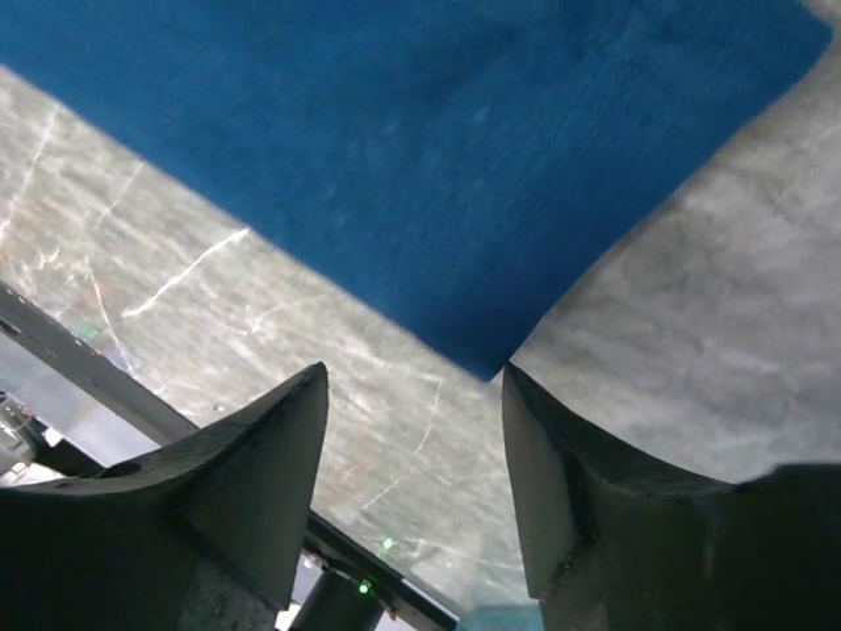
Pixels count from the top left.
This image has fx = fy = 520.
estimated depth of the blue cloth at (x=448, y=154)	12 cm.
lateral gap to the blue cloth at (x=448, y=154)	Right: 1 cm.
